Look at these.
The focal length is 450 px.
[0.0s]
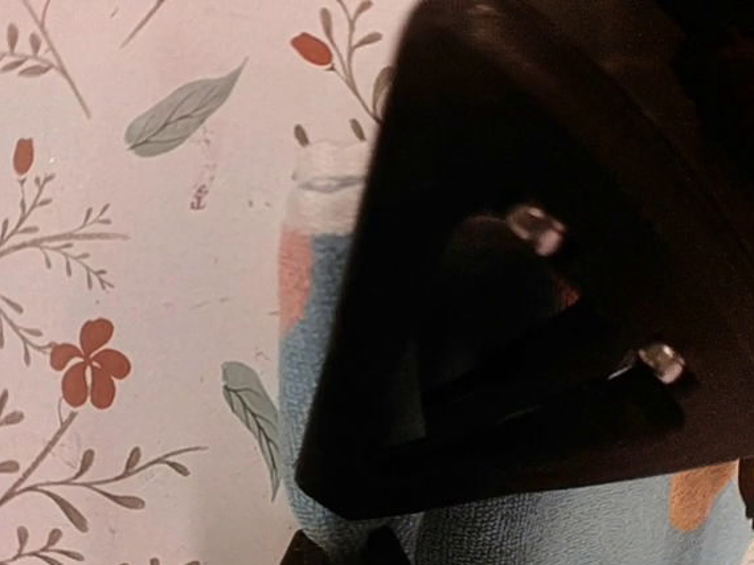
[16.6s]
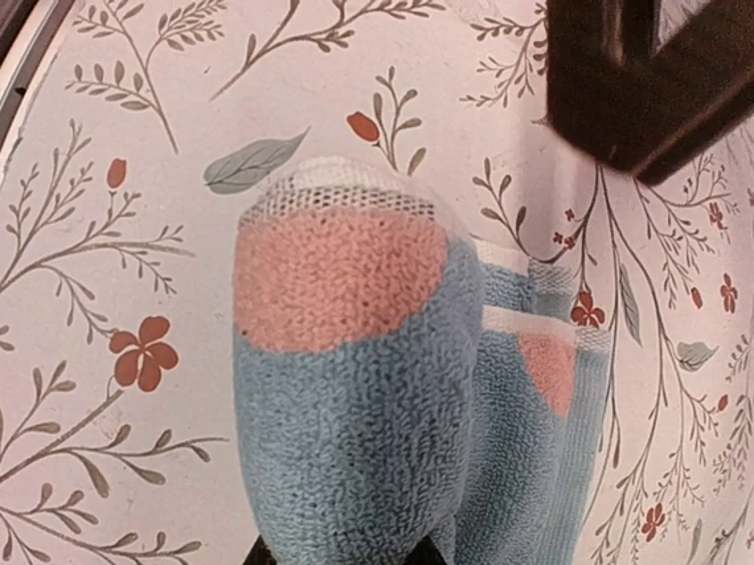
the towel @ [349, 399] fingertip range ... 4.7 cm
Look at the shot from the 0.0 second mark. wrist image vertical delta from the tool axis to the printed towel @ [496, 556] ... 0.9 cm down
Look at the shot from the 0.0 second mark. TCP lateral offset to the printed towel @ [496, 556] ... 3.9 cm to the right
